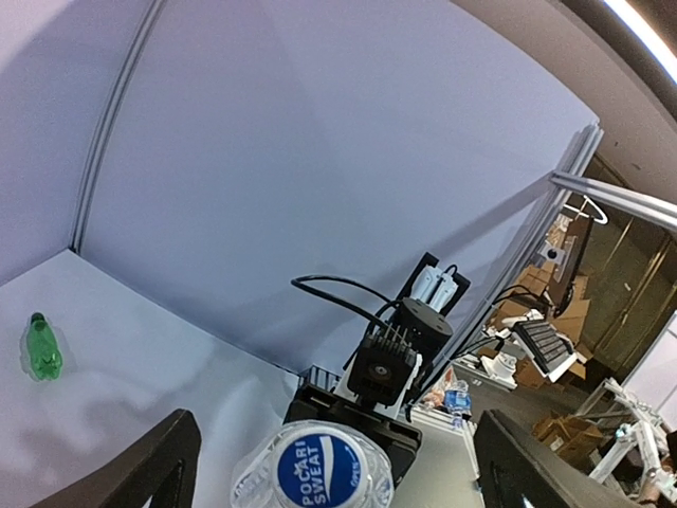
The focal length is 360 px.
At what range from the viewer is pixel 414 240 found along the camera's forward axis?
2.630ft

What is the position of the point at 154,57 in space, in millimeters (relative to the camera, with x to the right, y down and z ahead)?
(-419, -442, 682)

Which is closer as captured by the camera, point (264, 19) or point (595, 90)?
point (264, 19)

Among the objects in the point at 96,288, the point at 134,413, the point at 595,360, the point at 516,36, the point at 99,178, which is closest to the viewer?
the point at 134,413

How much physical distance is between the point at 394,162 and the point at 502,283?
39.2cm

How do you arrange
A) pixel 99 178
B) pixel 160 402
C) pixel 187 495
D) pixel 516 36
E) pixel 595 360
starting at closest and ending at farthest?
1. pixel 187 495
2. pixel 160 402
3. pixel 99 178
4. pixel 516 36
5. pixel 595 360

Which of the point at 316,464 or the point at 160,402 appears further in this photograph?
the point at 160,402

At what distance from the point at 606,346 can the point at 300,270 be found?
16.288 ft

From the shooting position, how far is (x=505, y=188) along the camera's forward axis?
0.758 m

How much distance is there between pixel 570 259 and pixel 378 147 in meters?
0.495

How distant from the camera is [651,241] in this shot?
340.1 cm

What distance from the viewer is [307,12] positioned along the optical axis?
654 mm

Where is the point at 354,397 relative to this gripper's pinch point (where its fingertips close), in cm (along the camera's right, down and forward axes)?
(1.4, 6.2, 17.0)

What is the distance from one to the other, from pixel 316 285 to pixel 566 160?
675 millimetres

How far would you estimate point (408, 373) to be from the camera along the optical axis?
20.4 cm

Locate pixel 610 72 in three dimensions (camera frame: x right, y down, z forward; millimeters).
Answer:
(2014, -1290, 1887)

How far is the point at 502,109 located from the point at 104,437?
39.30 inches

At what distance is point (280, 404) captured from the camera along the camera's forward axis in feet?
2.424

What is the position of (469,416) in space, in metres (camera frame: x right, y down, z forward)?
(0.434, 0.546, 1.034)

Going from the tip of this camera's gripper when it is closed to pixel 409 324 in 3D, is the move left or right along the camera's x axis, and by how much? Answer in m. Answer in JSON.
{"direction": "right", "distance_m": 0.061}

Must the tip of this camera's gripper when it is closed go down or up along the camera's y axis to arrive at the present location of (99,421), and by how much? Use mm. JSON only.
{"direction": "down", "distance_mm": 235}

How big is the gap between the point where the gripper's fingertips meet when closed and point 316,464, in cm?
1.1

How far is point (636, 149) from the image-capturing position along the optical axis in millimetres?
2596

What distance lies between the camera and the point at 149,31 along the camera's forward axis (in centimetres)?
65.8

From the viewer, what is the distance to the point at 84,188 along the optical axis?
75.9 centimetres

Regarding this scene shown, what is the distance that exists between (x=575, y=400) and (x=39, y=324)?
17.717 feet

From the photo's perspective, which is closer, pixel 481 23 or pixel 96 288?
pixel 481 23
